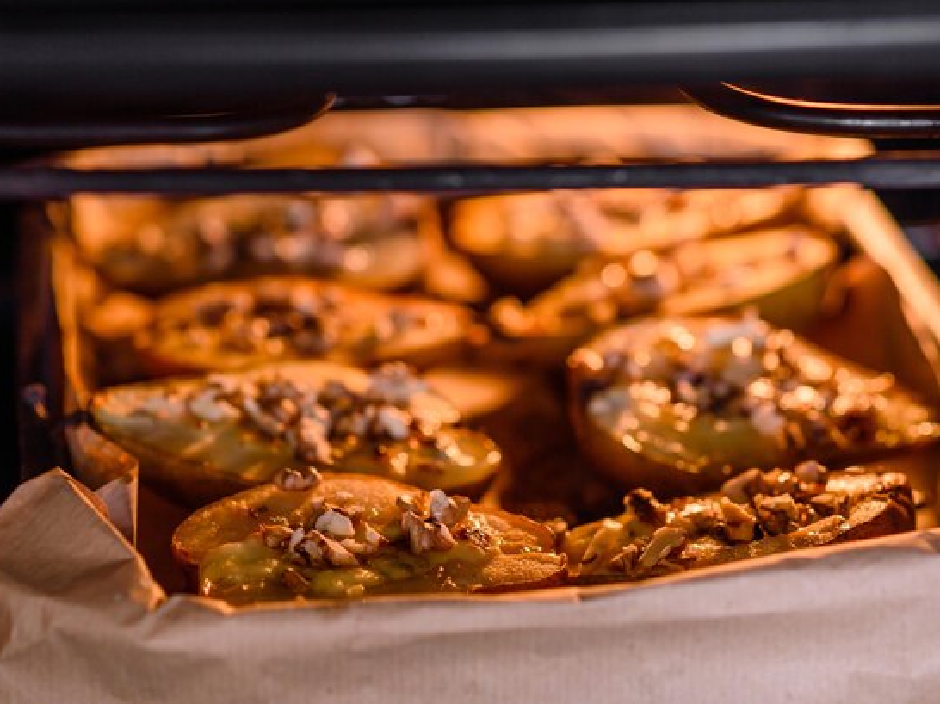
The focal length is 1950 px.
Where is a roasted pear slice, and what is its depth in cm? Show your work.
Location: (291, 427)
Edges: (95, 424), (494, 444)
Apparent span = sqrt((494 - 95)^2 + (444 - 424)^2) = 400 px
Real span ≈ 9.0 cm
Depth = focal length * real span / apparent span = 1950 * 9.0 / 400 = 43.9 cm
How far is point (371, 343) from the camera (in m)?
0.50
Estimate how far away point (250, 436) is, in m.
0.44
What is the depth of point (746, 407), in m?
0.45
